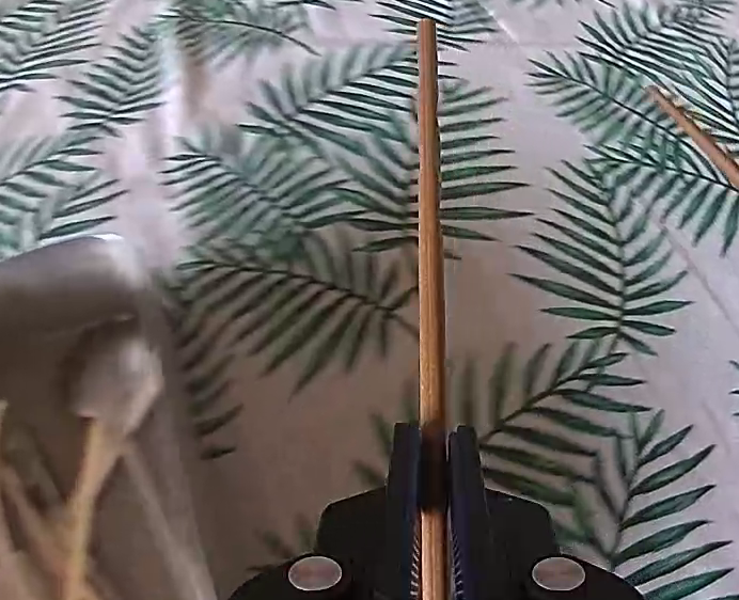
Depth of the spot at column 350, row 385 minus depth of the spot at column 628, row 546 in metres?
0.041 m
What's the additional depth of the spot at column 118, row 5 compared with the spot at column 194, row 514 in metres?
0.186 m
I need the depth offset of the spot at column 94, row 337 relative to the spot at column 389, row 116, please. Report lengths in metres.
-0.072 m
